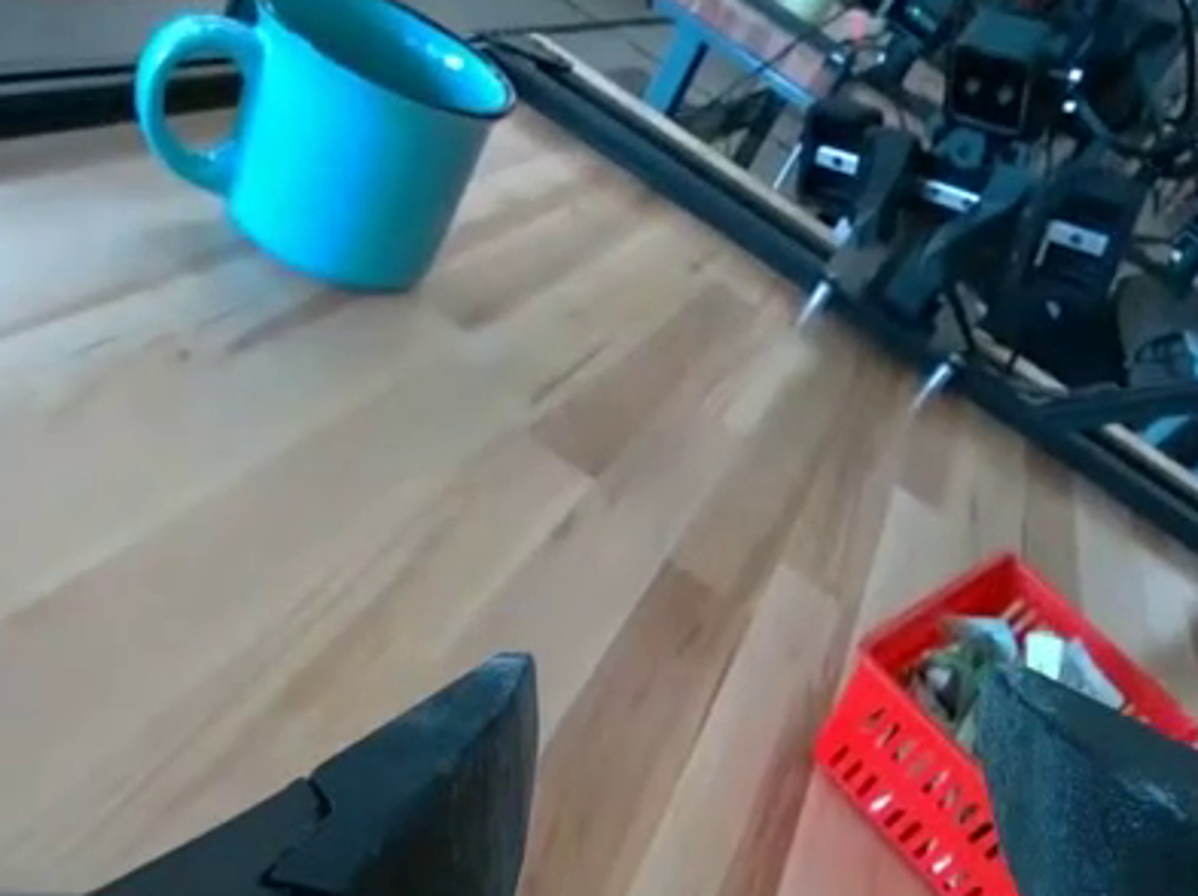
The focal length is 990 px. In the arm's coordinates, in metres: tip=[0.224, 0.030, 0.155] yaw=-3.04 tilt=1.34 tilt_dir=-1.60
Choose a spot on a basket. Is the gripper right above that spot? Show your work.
Basket: pixel (906, 745)
Going straight down, the gripper lands: below the image
Offset right in the image ≈ 0.139 m
Offset up in the image ≈ 0.156 m
Image right, in the arm's axes = (cos(yaw), sin(yaw)) = (cos(-3.04), sin(-3.04)) = (-0.995, -0.101)
Image up, in the arm's axes = (-sin(yaw), cos(yaw)) = (0.101, -0.995)
Move = offset right × image right + offset up × image up = 0.139 × (-0.995, -0.101) + 0.156 × (0.101, -0.995) = (-0.123, -0.169) m
New position = tip + move = (0.224, 0.030) + (-0.123, -0.169) = (0.101, -0.139) m
Length of the move = √((-0.123)² + (-0.169)²) = 0.209 m
Lined up (within 0.02 m)? 0.209 ≥ 0.02, so no
